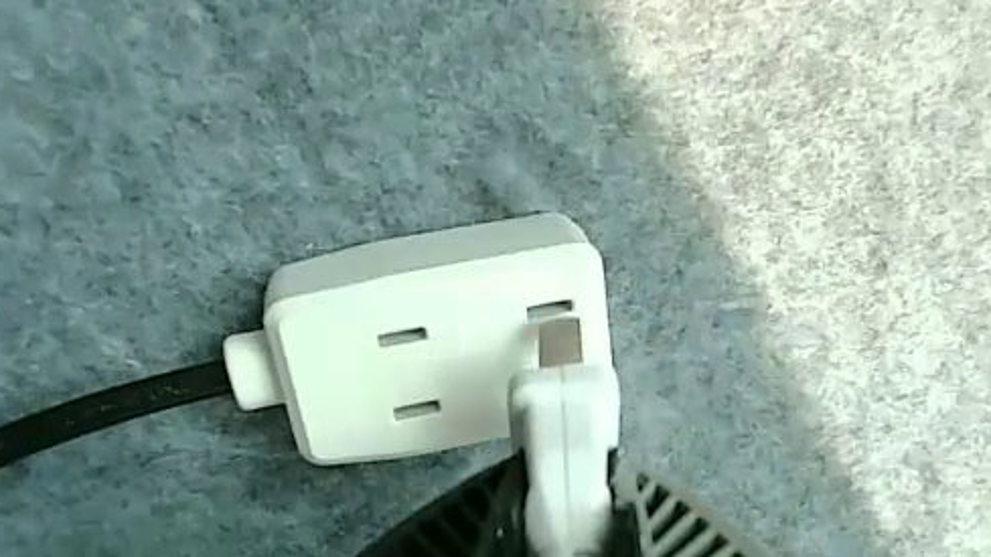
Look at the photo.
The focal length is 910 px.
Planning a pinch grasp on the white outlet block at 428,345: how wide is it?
3.4 centimetres.
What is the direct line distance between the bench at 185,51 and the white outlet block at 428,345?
5.3 centimetres.
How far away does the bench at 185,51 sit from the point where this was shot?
12.9 centimetres.
